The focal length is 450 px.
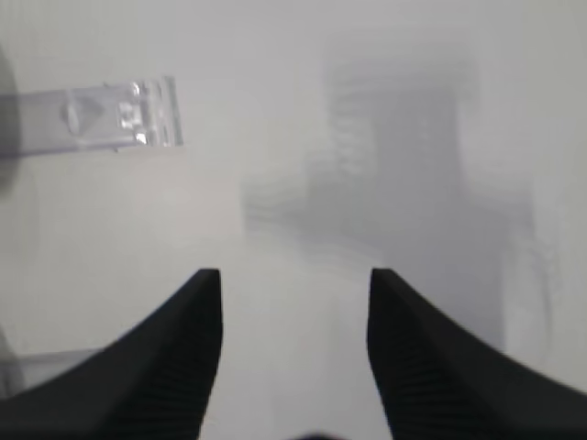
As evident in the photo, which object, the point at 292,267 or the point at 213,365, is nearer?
the point at 213,365

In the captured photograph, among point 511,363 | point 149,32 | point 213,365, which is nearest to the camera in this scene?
point 511,363

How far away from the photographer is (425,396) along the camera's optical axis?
3.09 inches

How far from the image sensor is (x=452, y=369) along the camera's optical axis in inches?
2.82

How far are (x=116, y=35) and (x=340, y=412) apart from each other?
251 millimetres

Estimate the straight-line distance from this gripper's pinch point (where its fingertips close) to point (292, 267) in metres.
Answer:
0.139

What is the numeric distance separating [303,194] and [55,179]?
0.137 meters

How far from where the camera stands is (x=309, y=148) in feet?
0.834

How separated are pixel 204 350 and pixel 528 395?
0.216 ft

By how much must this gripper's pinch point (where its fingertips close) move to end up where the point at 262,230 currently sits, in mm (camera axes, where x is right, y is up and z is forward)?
(-19, 11, 135)

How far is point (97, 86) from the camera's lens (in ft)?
0.798

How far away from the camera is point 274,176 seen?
255mm

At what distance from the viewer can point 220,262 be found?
0.848 ft

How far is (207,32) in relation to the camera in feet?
0.799

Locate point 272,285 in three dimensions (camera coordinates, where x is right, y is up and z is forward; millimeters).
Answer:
(-14, -47, 262)

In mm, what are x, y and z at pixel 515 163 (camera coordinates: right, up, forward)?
(127, 25, 263)

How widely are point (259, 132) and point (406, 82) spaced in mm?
88

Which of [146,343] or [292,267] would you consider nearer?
[146,343]

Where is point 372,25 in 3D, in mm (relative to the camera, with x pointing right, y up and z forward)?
(42, 100, 249)

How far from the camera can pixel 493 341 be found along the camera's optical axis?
27.4cm

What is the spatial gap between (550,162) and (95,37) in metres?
0.265

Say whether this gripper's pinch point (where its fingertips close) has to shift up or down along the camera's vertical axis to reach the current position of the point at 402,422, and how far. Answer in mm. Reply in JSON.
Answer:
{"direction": "down", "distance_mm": 20}

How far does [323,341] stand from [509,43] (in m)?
0.202

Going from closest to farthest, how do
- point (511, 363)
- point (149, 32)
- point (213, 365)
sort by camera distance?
point (511, 363) → point (213, 365) → point (149, 32)

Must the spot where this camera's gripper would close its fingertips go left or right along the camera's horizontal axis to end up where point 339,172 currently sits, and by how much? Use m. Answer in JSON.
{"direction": "right", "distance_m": 0.026}

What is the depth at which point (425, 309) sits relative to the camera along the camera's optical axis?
9.5 centimetres
